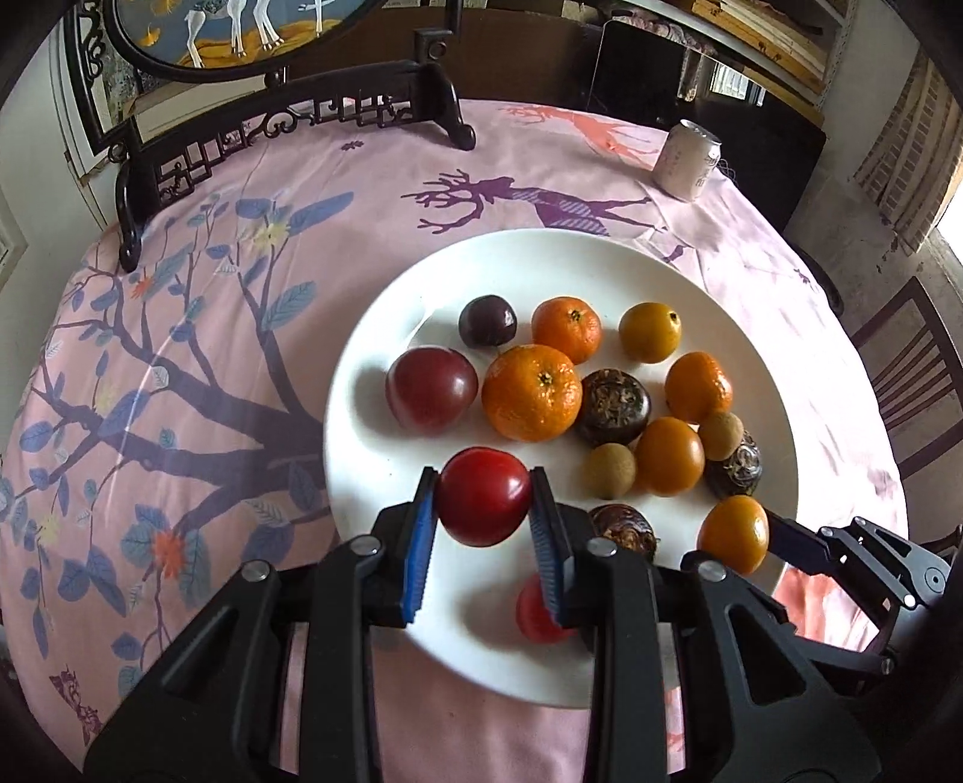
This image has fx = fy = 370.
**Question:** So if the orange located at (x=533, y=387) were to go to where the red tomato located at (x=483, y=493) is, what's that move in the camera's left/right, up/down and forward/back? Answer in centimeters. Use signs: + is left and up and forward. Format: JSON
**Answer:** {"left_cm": 2, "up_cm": -3, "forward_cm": -5}

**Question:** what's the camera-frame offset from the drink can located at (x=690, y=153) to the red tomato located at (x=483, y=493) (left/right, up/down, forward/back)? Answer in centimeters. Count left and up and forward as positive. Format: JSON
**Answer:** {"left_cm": 23, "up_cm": -28, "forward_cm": -19}

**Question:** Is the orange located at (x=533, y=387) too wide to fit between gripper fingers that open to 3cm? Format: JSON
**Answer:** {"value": true}

